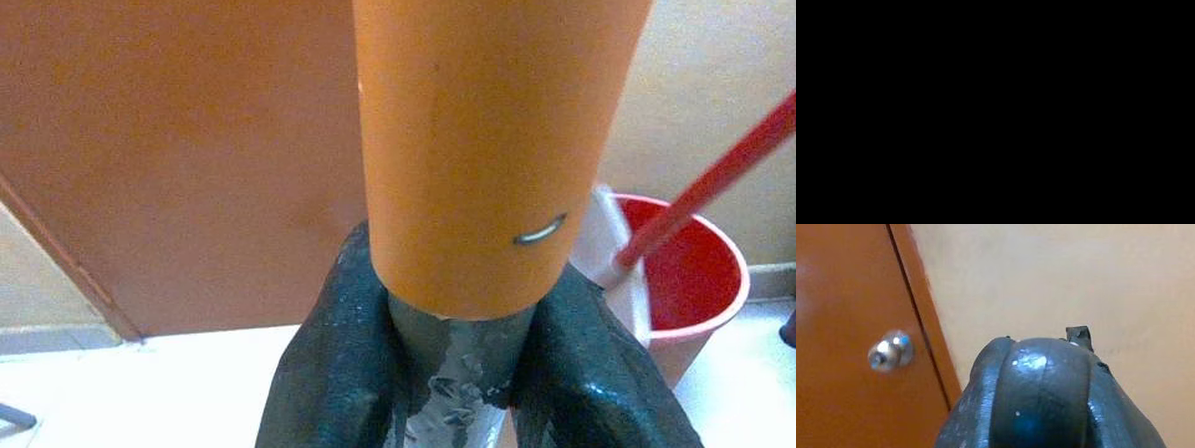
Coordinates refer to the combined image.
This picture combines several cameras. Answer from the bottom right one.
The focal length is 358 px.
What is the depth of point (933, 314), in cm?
57.4
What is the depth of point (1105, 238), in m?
0.47
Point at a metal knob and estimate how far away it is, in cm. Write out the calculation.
Pixel: (892, 350)
Edges: (868, 360), (911, 344)
Span in the image = sqrt((911 - 868)^2 + (360 - 344)^2) = 46 px
Actual span ≈ 7.9 cm
Distance = focal length * actual span / span in the image = 358 * 7.9 / 46 = 61.5 cm
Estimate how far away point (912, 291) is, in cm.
56.1
